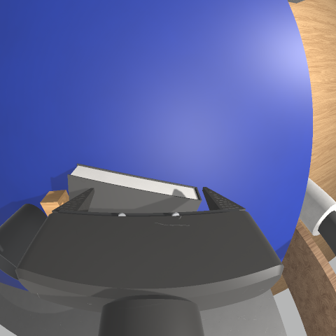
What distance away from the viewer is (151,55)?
0.126 m

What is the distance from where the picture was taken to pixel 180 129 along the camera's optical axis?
0.526ft

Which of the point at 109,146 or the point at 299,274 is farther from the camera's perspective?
the point at 299,274

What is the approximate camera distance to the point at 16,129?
0.139 m

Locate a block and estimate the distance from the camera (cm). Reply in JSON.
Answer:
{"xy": [54, 200], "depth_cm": 16.0}

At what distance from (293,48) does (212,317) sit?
71.3cm

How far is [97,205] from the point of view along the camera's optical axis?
6.41 inches

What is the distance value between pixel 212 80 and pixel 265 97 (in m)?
0.063

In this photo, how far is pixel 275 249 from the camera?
0.287m

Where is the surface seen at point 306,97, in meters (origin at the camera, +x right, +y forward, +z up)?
(0.176, 0.149, 0.087)

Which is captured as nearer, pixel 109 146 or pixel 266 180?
pixel 109 146

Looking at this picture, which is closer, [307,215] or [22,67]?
[22,67]

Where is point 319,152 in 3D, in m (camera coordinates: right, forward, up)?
(1.261, 1.009, 0.121)

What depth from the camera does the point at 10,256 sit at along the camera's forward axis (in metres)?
0.108

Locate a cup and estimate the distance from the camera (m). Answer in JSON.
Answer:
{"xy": [13, 238], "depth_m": 0.126}

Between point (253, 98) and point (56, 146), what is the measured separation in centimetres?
21.6

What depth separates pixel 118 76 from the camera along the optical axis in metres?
0.132

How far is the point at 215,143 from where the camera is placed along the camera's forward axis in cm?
16.9

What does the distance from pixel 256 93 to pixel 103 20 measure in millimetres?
163
